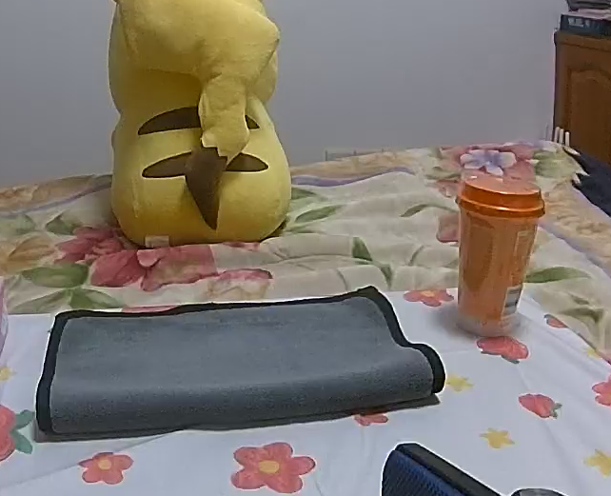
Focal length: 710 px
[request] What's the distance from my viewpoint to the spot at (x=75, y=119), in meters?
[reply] 1.789 meters
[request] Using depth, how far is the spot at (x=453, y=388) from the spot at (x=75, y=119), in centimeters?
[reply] 150.2 centimeters
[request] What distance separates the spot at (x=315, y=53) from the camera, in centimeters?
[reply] 192.0 centimeters
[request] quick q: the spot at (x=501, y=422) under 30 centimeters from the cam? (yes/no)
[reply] no
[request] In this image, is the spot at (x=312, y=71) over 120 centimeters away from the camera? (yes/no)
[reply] yes
